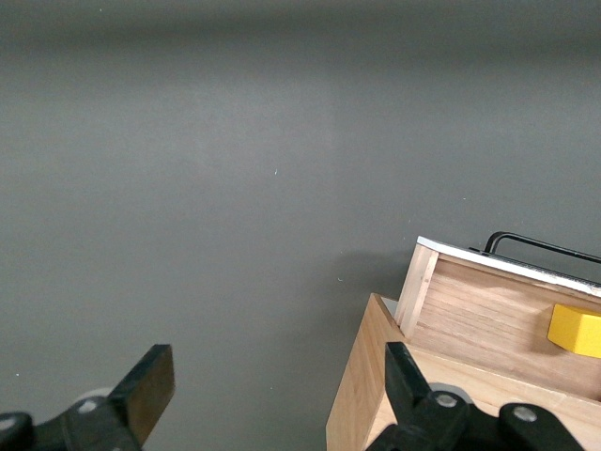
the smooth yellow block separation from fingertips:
44.0cm.
